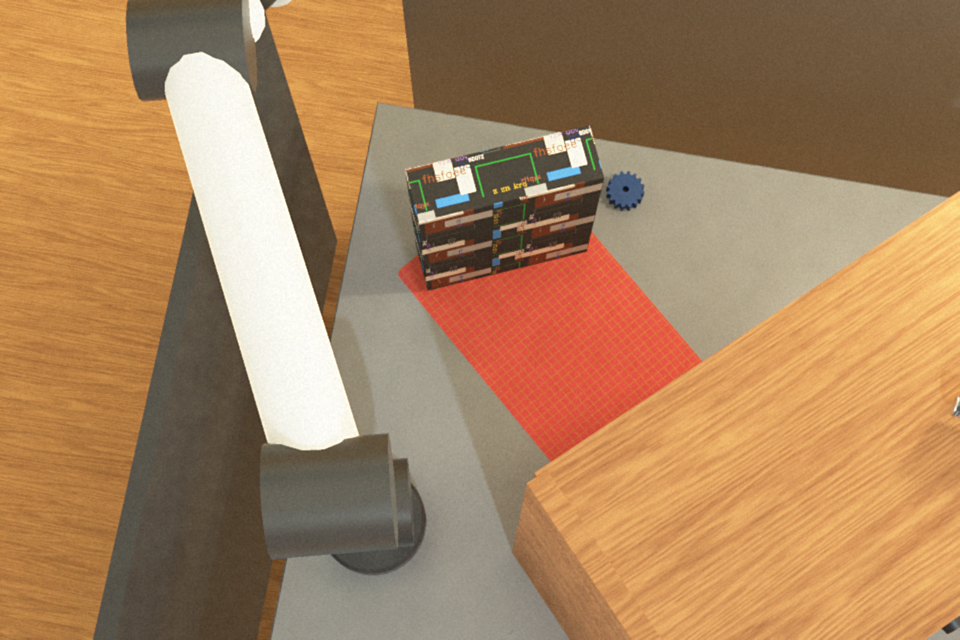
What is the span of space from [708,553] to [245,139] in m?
0.494

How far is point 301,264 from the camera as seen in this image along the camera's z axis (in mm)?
1319

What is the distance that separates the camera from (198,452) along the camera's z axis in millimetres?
1795

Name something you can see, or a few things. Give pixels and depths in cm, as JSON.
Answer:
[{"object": "box", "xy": [505, 207], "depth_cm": 163.1}]

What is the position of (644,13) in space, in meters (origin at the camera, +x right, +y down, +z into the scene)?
(0.198, -0.370, 1.997)

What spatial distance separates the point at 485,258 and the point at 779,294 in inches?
13.54

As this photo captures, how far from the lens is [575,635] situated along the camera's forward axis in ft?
5.504

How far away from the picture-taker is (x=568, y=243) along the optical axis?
6.003 feet

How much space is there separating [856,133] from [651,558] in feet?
3.922

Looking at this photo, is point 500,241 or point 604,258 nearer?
point 500,241

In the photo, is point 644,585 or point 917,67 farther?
point 917,67

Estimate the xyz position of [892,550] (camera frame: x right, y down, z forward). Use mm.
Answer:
(302, 169, 1211)

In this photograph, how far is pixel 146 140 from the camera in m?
2.662

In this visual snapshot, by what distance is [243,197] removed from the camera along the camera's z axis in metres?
1.315

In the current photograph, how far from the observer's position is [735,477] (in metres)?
1.223

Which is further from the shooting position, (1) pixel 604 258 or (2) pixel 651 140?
(2) pixel 651 140

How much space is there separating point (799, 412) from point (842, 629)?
0.528 ft

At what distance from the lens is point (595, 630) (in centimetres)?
142.9
